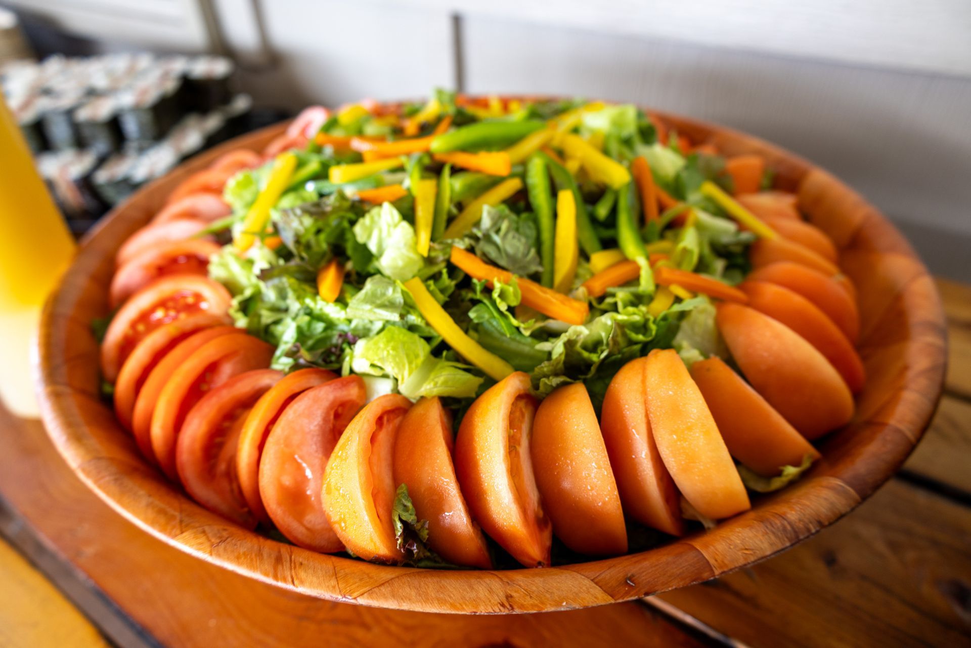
Looking at the picture, what's the actual width of the orange carrot stick at (526, 288)? Give it in centimetres. Round it. Just the number.
Answer: 1
real length of the salad? Give it in centimetres. Round it. Just the number.
Answer: 36
Which sits further from the lens, the salad or the red tomato slice at (504, 470)?
Answer: salad
